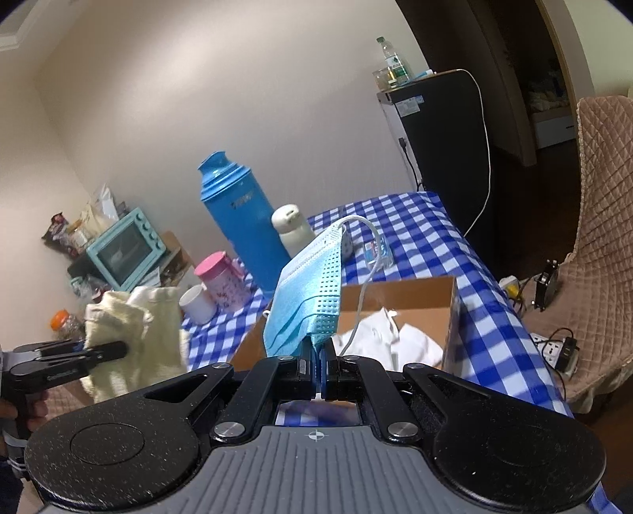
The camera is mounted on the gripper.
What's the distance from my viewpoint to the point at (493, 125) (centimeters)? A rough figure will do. Around 224 centimeters.
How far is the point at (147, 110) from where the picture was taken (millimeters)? Around 1099 millimeters.
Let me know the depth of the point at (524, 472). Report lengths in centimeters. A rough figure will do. Around 4 centimeters.
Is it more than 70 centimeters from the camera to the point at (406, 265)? No.
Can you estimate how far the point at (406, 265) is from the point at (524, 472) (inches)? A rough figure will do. Around 22 inches.
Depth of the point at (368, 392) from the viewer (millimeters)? Around 74 millimeters.
